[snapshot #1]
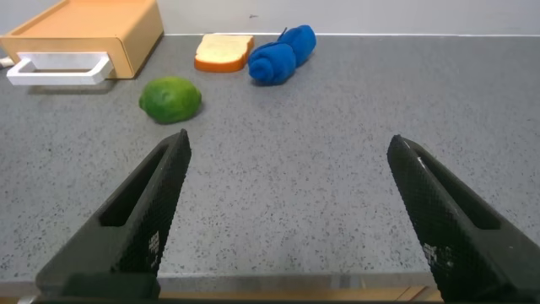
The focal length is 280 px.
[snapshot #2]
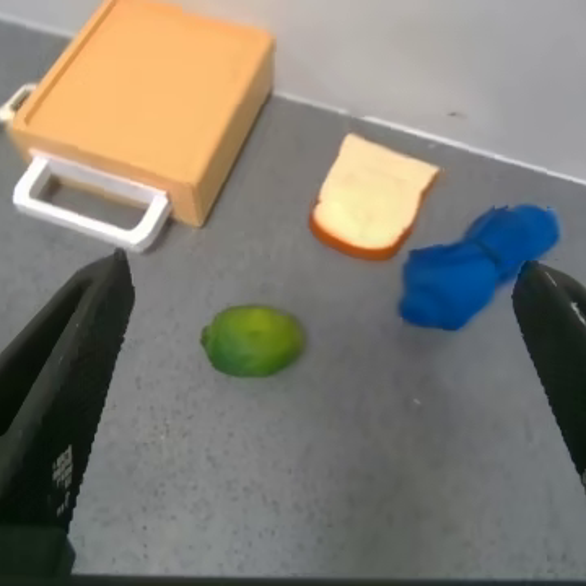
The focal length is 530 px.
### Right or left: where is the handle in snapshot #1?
left

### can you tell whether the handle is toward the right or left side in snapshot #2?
left

